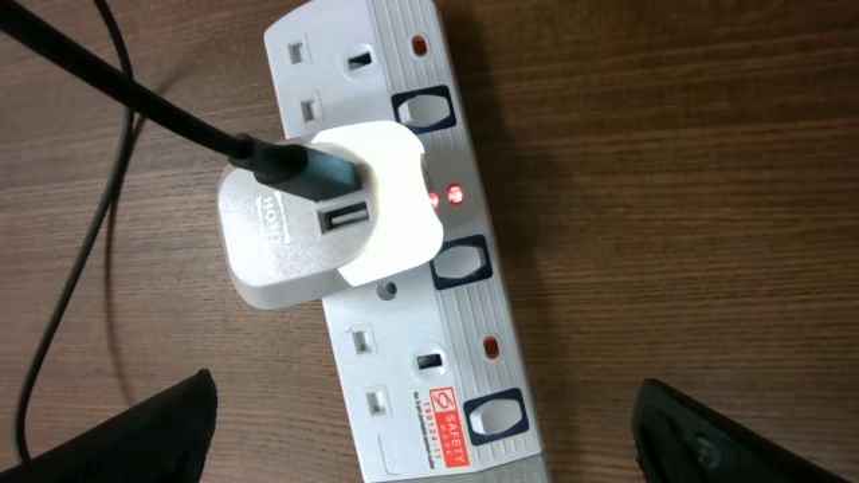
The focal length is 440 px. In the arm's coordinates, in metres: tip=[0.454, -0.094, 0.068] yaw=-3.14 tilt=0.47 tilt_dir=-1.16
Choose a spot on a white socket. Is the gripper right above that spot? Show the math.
White socket: pixel (408, 389)
Spot straight below the gripper: (458, 342)
Error right in the picture ≈ -0.017 m
Error up in the picture ≈ -0.018 m
Picture right, in the arm's axes = (cos(yaw), sin(yaw)) = (cos(-3.14), sin(-3.14)) = (-1.000, -0.002)
Picture up, in the arm's axes = (-sin(yaw), cos(yaw)) = (0.002, -1.000)
Move = error right × picture right + error up × picture up = -0.017 × (-1.000, -0.002) + (-0.018) × (0.002, -1.000) = (0.017, 0.018) m
Goal = tip + move = (0.454, -0.094) + (0.017, 0.018) = (0.471, -0.076) m
Length of the move = √(0.017² + 0.018²) = 0.025 m
Lined up (within 0.02 m)? 0.025 ≥ 0.02, so no
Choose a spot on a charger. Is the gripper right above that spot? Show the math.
Charger: pixel (316, 220)
Spot straight below the gripper: (458, 342)
Error right in the picture ≈ -0.035 m
Error up in the picture ≈ 0.040 m
Picture right, in the arm's axes = (cos(yaw), sin(yaw)) = (cos(-3.14), sin(-3.14)) = (-1.000, -0.002)
Picture up, in the arm's axes = (-sin(yaw), cos(yaw)) = (0.002, -1.000)
Move = error right × picture right + error up × picture up = -0.035 × (-1.000, -0.002) + 0.040 × (0.002, -1.000) = (0.035, -0.040) m
Goal = tip + move = (0.454, -0.094) + (0.035, -0.040) = (0.489, -0.134) m
Length of the move = √(0.035² + (-0.040)²) = 0.053 m
Lined up (within 0.02 m)? 0.053 ≥ 0.02, so no
